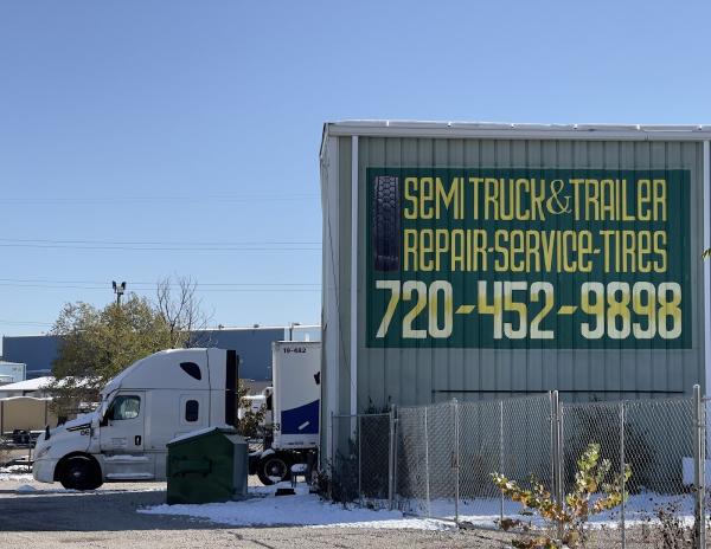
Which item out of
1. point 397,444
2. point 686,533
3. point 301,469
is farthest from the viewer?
point 301,469

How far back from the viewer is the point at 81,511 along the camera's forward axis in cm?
2142

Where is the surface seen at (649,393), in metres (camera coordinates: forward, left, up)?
(23.12, -5.43, -2.20)

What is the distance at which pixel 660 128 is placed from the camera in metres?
23.3

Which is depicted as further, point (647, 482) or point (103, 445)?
point (103, 445)

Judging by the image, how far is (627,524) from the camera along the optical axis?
1694 cm

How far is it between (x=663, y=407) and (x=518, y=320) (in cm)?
315

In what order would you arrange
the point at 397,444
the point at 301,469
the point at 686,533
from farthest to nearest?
the point at 301,469 → the point at 397,444 → the point at 686,533

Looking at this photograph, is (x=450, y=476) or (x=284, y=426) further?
(x=284, y=426)

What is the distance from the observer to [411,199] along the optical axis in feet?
76.6

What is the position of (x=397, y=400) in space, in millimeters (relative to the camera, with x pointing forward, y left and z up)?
(23172, -777, -2332)

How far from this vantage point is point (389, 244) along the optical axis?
2328 centimetres

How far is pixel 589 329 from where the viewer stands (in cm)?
2319

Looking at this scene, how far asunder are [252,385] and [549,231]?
55.2 metres

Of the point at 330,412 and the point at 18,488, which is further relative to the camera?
the point at 18,488

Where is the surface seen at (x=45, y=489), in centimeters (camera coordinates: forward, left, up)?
(2922, 722, -501)

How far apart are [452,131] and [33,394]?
53152 mm

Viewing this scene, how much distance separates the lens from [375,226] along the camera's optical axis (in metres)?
23.3

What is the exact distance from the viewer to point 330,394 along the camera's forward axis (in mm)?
23266

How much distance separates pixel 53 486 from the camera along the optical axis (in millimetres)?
30828

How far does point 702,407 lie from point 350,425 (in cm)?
1135

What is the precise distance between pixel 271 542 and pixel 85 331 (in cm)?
3970

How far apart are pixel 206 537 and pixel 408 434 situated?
6158 millimetres
